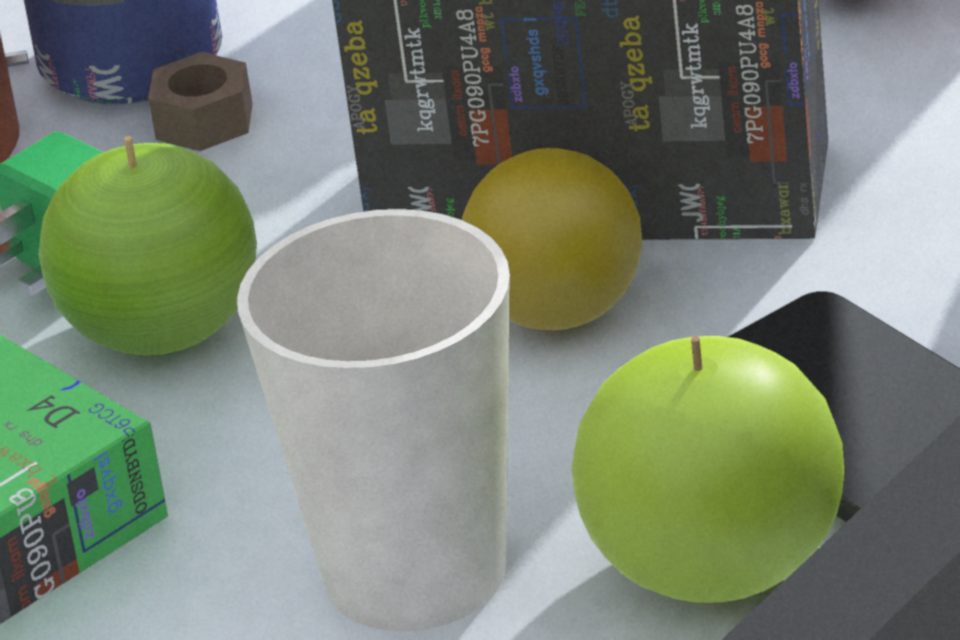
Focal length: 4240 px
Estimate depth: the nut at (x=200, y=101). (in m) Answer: 1.4
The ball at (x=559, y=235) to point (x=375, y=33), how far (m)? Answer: 0.1
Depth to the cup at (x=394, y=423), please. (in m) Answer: 1.2
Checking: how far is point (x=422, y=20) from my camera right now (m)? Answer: 1.3
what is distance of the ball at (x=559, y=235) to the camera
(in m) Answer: 1.3
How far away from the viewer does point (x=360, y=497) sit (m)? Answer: 1.2
